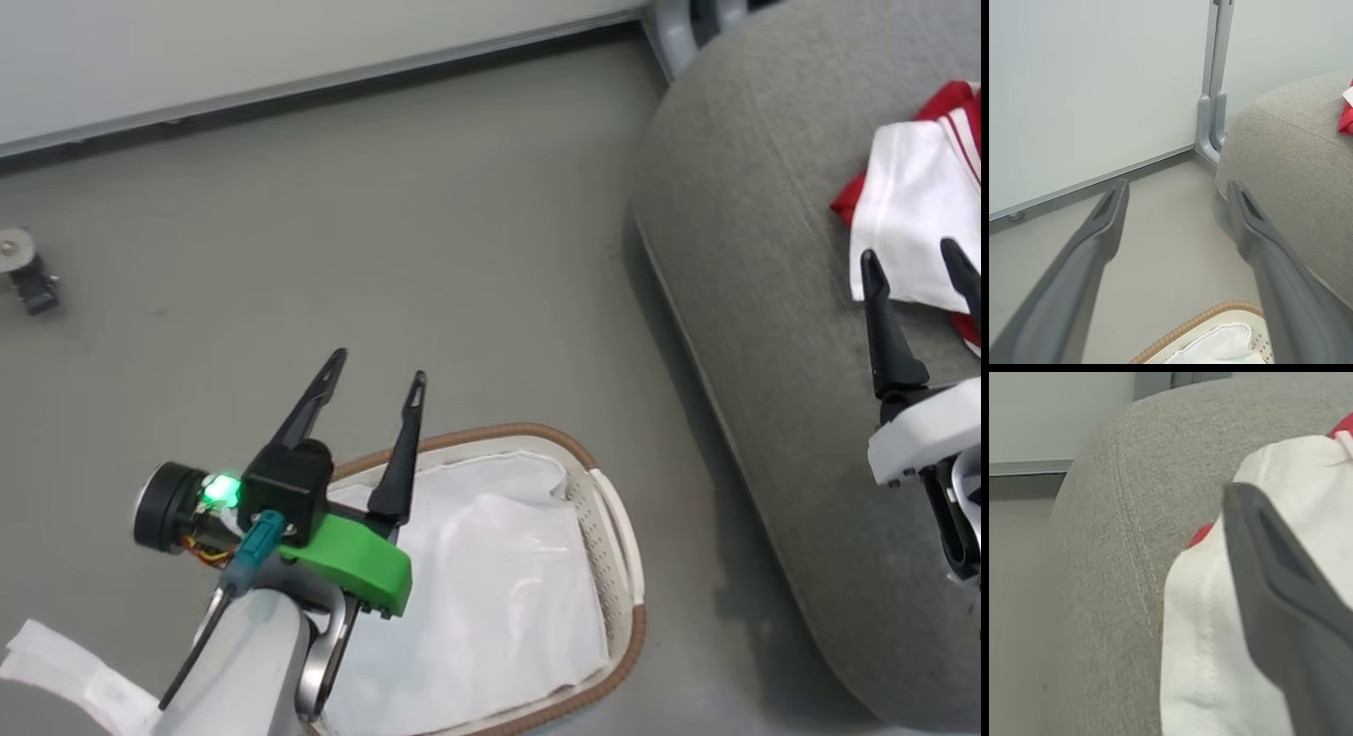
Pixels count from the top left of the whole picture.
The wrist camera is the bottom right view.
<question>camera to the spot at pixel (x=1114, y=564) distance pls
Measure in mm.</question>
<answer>Depth: 298 mm.</answer>
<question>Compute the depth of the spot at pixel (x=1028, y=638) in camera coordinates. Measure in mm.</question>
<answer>It's 608 mm away.</answer>
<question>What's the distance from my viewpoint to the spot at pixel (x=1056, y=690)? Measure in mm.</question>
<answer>Close to 324 mm.</answer>
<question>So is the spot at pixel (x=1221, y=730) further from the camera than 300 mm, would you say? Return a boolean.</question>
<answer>False</answer>
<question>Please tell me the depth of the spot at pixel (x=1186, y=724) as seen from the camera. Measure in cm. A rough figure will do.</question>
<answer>Roughly 20 cm from the viewpoint.</answer>
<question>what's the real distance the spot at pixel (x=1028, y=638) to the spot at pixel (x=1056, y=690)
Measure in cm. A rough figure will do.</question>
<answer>It's about 30 cm.</answer>
